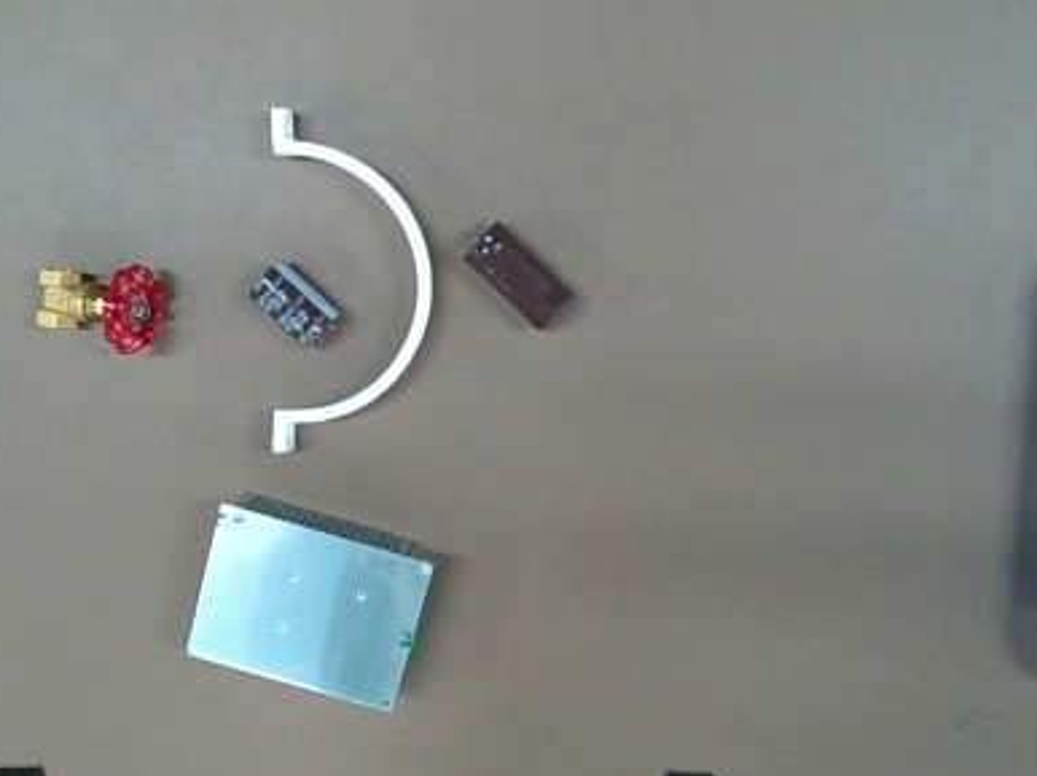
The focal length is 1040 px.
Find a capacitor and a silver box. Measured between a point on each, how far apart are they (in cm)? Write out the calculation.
Capacitor: pixel (299, 304), depth ≈ 60.4 cm
Silver box: pixel (318, 602), depth ≈ 62.0 cm
Offset in the image plane ≈ 17.6 cm
Depth offset = 62.0 − 60.4 = 1.6 cm
Total distance = √(offset in the image plane² + depth offset²) = √(17.6² + 1.6²) = 17.7 cm
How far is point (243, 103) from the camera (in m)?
0.607
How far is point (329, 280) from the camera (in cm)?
62.2
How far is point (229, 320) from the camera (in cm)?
63.1
